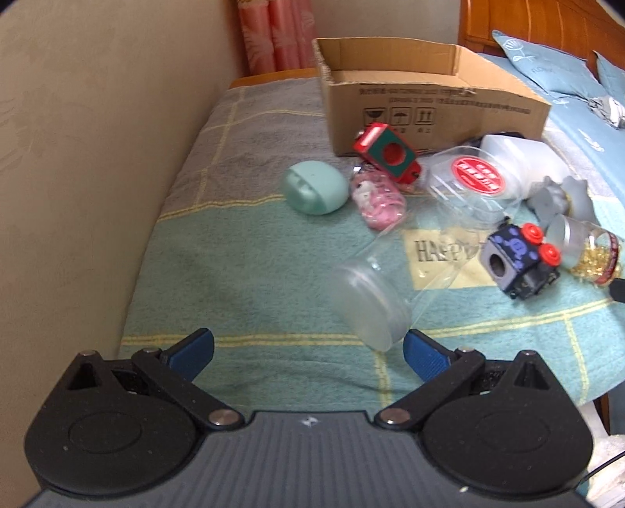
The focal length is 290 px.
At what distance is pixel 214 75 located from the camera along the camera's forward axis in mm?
429

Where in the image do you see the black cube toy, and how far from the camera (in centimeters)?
(515, 260), 15.5 centimeters

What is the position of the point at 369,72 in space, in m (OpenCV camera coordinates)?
(0.095, -0.300, 0.385)

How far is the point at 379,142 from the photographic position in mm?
186

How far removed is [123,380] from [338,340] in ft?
0.40

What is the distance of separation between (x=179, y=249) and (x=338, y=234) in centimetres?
13.0

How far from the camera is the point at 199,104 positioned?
363 mm

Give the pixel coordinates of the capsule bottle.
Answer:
(586,249)

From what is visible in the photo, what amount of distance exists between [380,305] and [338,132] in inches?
6.89

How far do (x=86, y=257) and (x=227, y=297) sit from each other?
0.11 meters

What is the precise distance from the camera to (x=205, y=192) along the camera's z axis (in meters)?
0.26

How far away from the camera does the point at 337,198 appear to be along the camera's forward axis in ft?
0.72

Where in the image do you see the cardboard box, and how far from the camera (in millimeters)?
[430, 113], 224 millimeters

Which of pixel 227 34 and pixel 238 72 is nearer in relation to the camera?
pixel 227 34

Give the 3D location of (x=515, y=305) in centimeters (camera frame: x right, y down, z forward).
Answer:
(14.3, 3.0, 16.4)

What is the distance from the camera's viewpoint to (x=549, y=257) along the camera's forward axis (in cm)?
15.1

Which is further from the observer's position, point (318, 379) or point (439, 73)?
point (439, 73)

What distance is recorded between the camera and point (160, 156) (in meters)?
0.27

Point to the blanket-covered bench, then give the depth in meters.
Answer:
(242, 249), 0.217 meters

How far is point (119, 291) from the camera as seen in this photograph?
191 millimetres

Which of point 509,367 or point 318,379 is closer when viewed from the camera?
point 509,367
